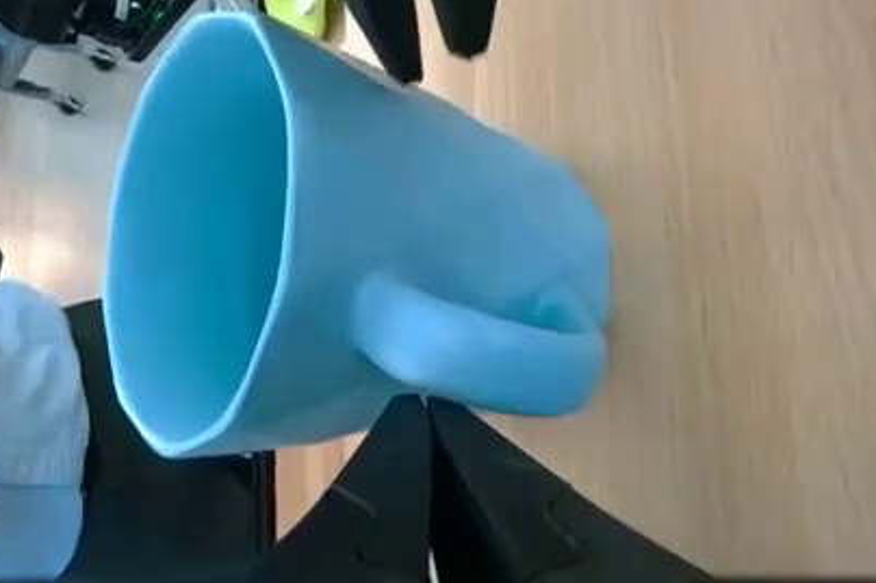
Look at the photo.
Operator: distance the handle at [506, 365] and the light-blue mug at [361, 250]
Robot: 3 centimetres.
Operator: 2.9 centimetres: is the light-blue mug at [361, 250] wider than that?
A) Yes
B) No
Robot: A
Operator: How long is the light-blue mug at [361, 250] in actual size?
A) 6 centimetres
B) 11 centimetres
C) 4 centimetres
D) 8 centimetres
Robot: B
